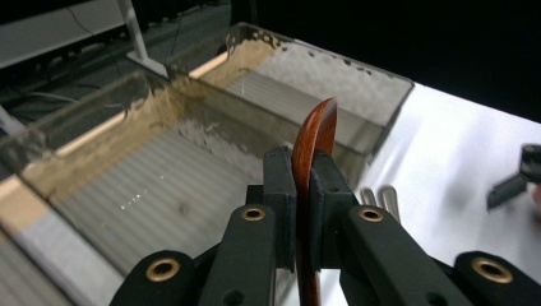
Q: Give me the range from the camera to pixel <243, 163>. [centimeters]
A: It's roughly 31.4 centimeters from the lens.
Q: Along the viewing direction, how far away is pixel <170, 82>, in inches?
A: I'd estimate 13.1 inches.
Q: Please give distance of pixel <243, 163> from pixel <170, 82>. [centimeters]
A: I get 13.4 centimeters.
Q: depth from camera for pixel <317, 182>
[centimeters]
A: Close to 8.2 centimeters.
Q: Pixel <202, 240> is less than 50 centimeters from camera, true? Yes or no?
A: Yes.
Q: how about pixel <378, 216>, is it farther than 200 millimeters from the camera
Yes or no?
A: No.
